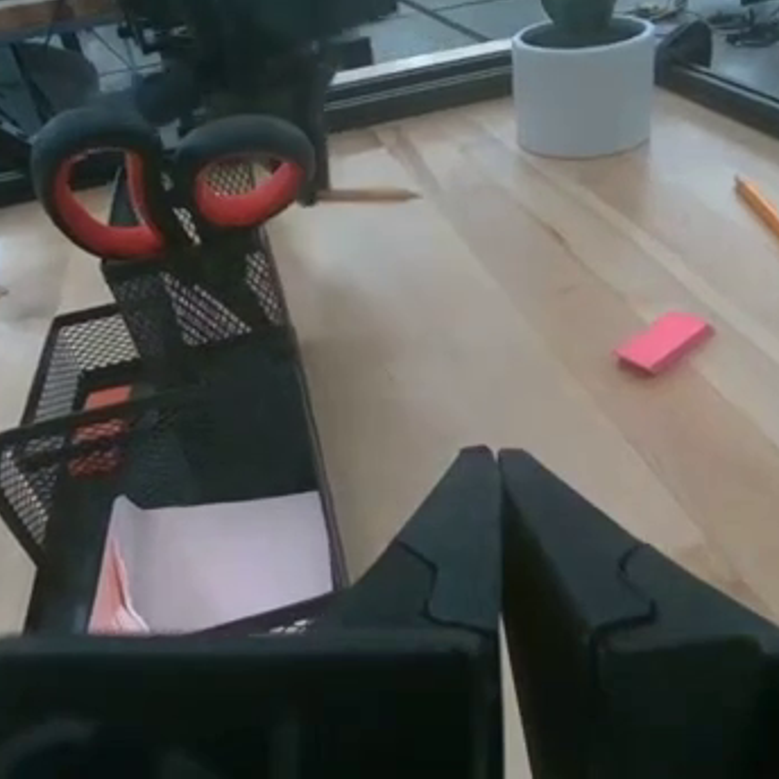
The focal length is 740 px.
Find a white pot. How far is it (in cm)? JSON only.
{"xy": [580, 87], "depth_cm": 48.5}
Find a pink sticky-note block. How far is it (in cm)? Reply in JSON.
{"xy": [662, 345], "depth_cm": 32.2}
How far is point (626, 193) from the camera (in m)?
0.46
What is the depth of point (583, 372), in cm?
32.3
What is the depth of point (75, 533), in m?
0.26
